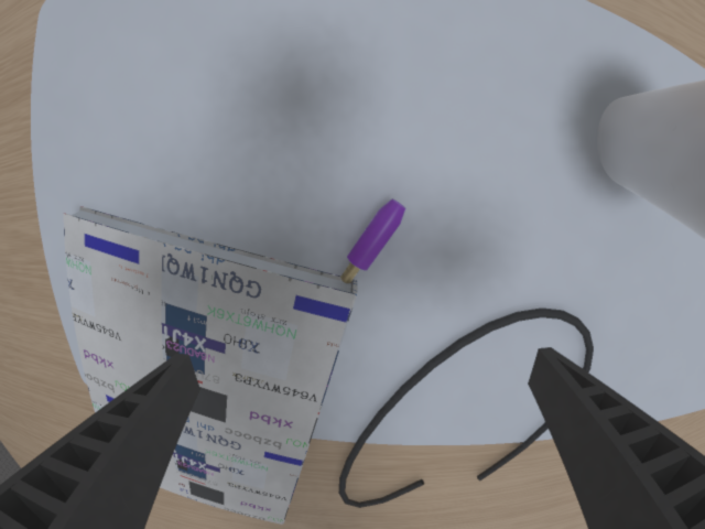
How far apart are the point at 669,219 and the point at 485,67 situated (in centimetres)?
14.7

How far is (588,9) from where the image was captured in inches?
4.42

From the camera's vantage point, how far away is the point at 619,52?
119mm

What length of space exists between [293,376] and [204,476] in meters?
0.14

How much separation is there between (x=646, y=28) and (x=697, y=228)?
12.3 cm

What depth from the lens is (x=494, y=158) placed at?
0.14m

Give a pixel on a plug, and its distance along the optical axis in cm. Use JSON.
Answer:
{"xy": [373, 239], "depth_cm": 15.0}

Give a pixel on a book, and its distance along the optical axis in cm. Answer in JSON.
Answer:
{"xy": [231, 338], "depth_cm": 16.6}

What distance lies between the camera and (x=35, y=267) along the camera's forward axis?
0.575ft

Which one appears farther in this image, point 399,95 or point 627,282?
point 627,282

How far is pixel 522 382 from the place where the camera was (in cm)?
19.4

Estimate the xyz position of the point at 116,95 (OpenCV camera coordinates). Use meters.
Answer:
(-0.119, -0.085, 0.135)

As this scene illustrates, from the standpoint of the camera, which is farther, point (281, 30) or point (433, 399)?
point (433, 399)

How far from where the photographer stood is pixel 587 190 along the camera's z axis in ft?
0.48

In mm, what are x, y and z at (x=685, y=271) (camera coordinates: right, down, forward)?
(225, 5, 162)

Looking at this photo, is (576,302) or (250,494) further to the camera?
(250,494)

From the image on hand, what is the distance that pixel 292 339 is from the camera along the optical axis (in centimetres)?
16.5

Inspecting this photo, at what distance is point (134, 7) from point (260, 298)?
0.16 meters

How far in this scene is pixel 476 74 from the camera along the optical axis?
0.430 ft

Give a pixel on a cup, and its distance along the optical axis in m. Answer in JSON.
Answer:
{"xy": [659, 149], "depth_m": 0.090}
